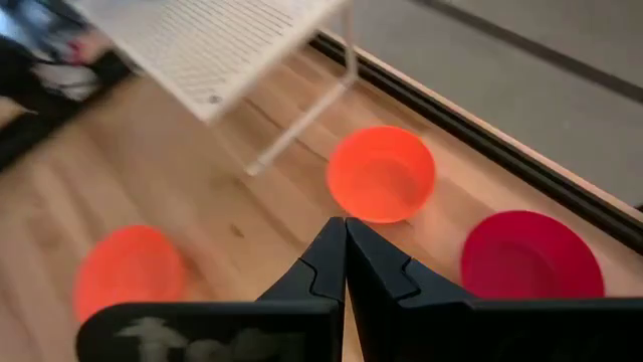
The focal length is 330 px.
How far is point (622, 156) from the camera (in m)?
1.197
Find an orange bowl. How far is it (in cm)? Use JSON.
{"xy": [380, 176], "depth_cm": 40.7}
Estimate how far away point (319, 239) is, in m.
0.087
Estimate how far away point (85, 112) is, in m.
0.545
